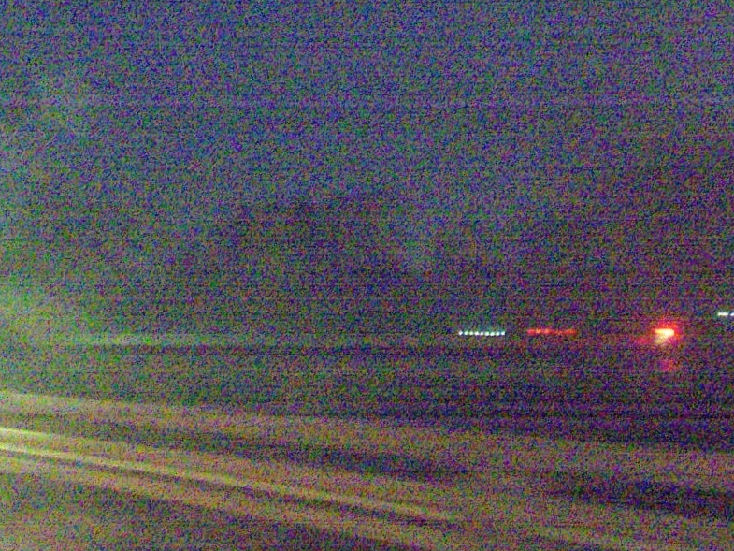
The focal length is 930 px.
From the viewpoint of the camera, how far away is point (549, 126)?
7318 mm

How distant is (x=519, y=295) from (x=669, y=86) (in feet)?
8.32

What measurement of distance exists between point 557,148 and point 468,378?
18177mm

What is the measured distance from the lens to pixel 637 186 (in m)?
7.76

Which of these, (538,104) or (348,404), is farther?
(348,404)

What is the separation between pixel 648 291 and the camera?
8.56 metres

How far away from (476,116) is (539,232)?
5.03 feet

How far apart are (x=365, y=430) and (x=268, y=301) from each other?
6549cm

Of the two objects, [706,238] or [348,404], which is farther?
[348,404]

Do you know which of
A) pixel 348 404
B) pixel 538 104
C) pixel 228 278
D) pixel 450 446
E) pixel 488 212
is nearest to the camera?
pixel 538 104

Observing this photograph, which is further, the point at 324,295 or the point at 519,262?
the point at 324,295

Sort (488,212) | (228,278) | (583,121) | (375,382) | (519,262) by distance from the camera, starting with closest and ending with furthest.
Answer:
(583,121) < (519,262) < (488,212) < (375,382) < (228,278)

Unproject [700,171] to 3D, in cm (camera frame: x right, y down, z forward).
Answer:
(285, -86, 806)

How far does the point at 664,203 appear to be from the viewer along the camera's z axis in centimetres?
791

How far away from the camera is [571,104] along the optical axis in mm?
7155

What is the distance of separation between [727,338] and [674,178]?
55.8 inches

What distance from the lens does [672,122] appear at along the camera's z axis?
7.77 meters

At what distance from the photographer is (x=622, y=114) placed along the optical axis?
689 cm

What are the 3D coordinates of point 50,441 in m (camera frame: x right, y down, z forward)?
(-4.00, 2.04, 11.68)

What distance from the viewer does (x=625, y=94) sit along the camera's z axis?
6957mm

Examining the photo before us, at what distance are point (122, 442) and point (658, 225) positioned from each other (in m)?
6.78

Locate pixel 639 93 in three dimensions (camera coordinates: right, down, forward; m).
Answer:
(2.20, -1.43, 7.67)

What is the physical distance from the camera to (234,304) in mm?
77712
